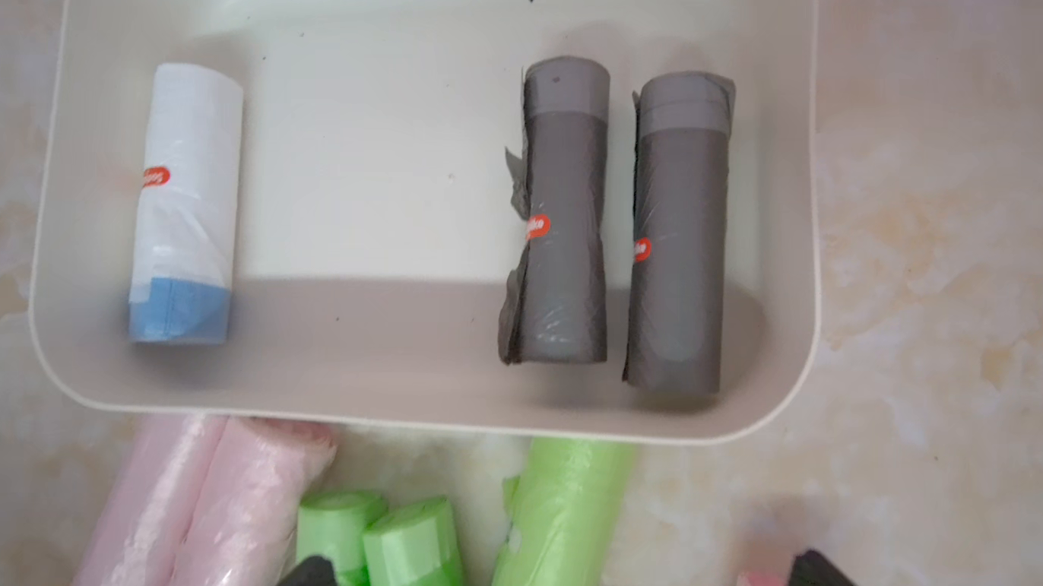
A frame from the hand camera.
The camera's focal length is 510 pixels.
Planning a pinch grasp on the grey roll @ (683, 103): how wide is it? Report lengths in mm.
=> 43 mm
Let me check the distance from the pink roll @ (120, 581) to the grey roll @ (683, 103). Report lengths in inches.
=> 14.4 in
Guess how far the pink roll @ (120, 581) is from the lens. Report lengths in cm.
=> 26.3 cm
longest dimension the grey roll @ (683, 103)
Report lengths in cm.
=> 14.7 cm
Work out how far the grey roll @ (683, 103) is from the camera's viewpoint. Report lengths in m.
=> 0.253 m
